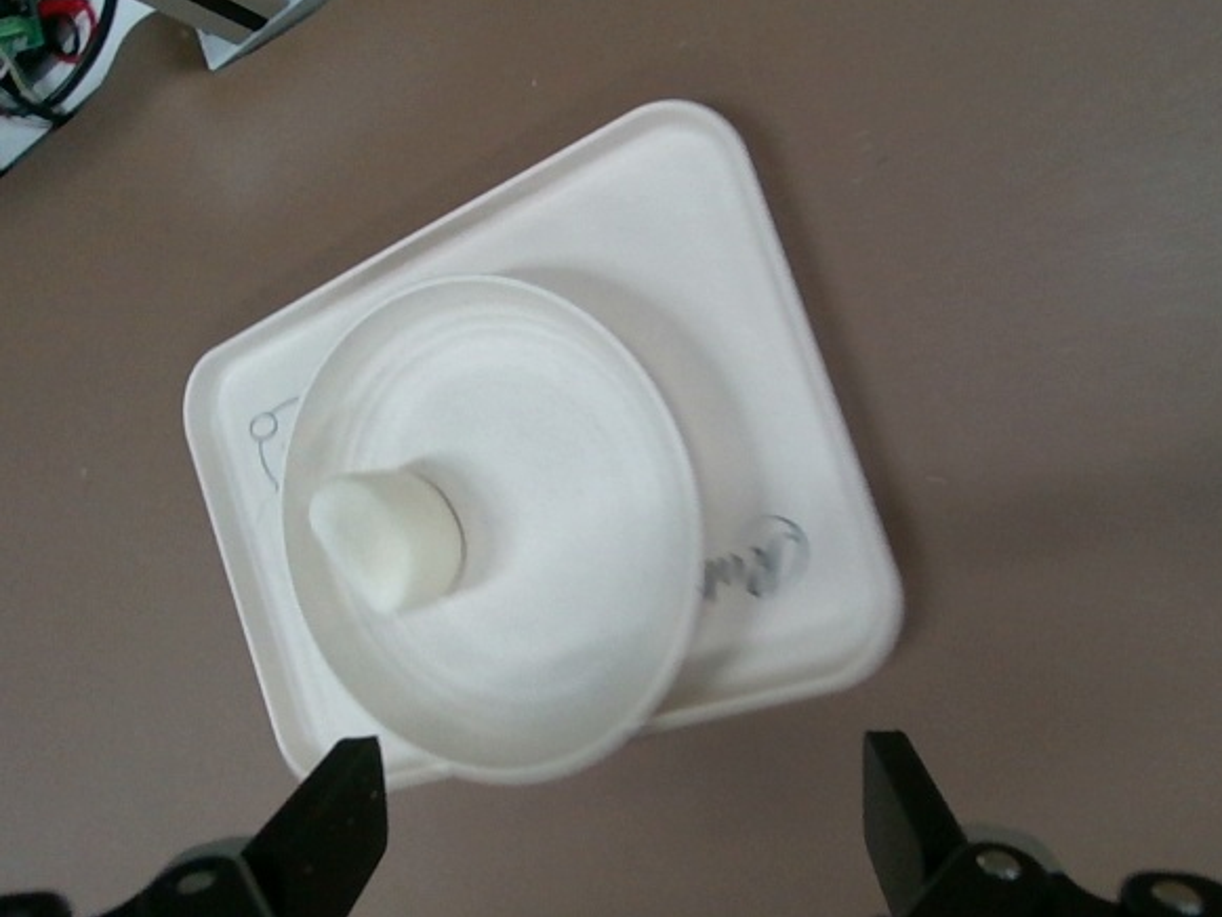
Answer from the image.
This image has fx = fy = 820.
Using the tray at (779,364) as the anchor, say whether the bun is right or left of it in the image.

left

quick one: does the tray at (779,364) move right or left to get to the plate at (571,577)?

left

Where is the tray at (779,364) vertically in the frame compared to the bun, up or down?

up

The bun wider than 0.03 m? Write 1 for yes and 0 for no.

1

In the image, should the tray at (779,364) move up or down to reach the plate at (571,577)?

down

